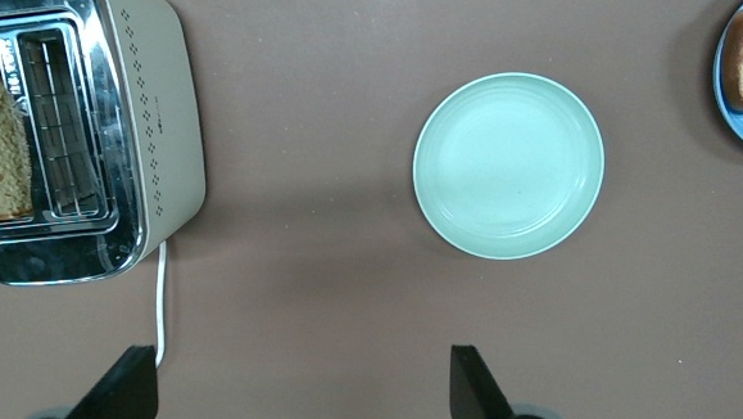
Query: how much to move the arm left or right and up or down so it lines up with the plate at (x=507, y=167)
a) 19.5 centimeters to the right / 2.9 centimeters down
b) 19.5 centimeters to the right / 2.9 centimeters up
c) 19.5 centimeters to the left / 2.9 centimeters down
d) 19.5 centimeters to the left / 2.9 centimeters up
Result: b
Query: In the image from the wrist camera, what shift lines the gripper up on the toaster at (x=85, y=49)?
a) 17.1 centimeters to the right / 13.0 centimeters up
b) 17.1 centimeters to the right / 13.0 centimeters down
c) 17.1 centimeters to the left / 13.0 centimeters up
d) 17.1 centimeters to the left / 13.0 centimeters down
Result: c
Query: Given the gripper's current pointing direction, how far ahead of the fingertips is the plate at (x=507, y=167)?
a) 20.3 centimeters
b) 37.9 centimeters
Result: b
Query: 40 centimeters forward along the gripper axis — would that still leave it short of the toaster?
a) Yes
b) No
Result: b
